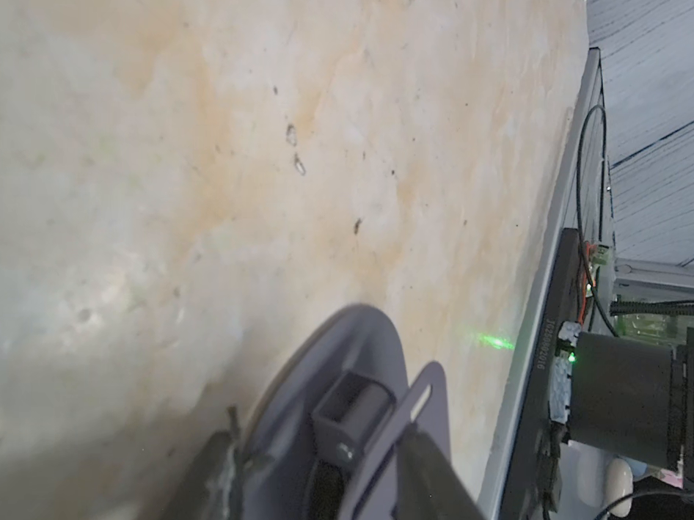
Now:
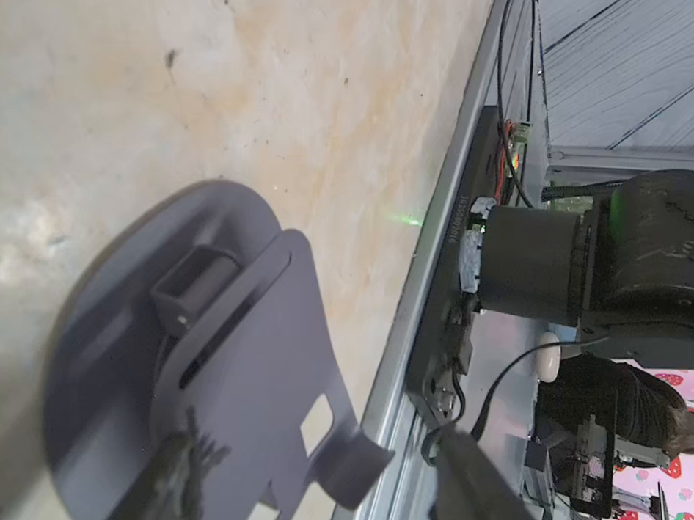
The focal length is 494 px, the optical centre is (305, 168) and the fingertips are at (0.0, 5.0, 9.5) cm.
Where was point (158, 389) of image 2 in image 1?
out of view
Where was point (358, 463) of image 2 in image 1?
out of view
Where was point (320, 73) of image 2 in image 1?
[448, 219]
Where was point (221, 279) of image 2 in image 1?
[375, 410]
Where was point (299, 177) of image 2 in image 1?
[430, 316]
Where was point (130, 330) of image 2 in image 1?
[290, 451]
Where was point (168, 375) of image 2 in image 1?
[346, 510]
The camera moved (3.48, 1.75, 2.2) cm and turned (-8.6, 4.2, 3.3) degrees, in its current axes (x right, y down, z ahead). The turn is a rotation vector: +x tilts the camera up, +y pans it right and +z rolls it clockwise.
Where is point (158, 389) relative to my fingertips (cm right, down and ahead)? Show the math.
In image 1: out of view, so can't triangulate
Depth ≈ 9.3 cm
Right of the camera ≈ -2.8 cm
Down from the camera ≈ 3.9 cm
From the fingertips = (right, down, depth) − fingertips = (-2.8, 3.9, 9.3) − (0.0, 5.0, 9.5) = (-2.8, -1.1, -0.2) cm
Between the fingers? maybe
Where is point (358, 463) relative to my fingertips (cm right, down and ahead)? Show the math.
In image 1: out of view, so can't triangulate
Depth ≈ 14.0 cm
Right of the camera ≈ 1.5 cm
Down from the camera ≈ 7.8 cm
From the fingertips = (right, down, depth) − fingertips = (1.5, 7.8, 14.0) − (0.0, 5.0, 9.5) = (1.5, 2.8, 4.5) cm
Between the fingers? no
